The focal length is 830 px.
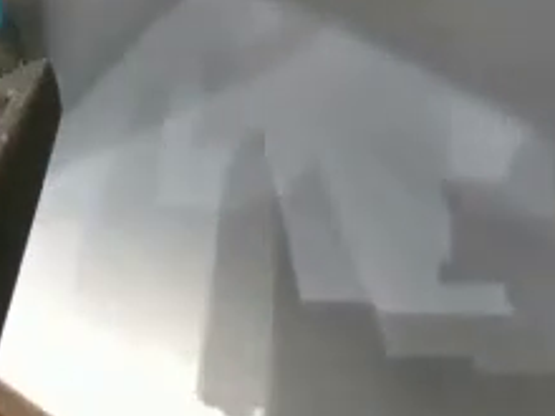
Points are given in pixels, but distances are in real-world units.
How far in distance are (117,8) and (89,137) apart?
0.131ft

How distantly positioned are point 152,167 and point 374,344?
70 mm

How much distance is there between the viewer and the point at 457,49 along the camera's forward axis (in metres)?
0.21

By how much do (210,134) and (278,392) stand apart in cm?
6.6

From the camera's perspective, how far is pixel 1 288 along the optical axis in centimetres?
10.3

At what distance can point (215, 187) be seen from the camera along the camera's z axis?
8.09 inches

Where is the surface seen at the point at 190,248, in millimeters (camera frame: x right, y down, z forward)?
(-21, 9, 201)

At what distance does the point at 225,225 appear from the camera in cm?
20.2

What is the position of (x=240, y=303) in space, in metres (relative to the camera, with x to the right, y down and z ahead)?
(-0.008, 0.022, 0.195)

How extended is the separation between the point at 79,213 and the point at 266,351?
2.29 inches

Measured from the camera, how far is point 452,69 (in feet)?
0.69

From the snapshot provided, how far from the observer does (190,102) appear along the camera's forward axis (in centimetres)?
21.4

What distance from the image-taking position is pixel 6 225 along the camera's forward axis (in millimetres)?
105

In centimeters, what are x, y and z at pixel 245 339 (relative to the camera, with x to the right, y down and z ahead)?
(-0.7, 2.9, 19.2)

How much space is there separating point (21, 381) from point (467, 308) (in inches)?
4.05

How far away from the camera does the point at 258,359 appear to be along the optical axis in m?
0.19

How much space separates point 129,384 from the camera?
0.626ft

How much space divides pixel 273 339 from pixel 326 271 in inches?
0.78
